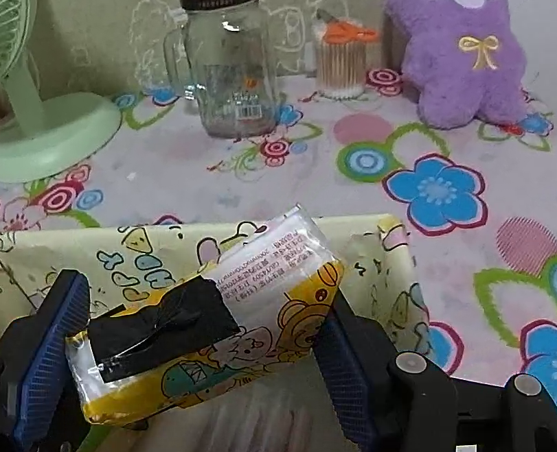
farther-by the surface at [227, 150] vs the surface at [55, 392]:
30.0 cm
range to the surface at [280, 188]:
33.6 cm
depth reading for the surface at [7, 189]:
36.7 cm
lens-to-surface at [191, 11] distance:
31.4 cm
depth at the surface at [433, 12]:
34.1 cm
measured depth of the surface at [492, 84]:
34.3 cm
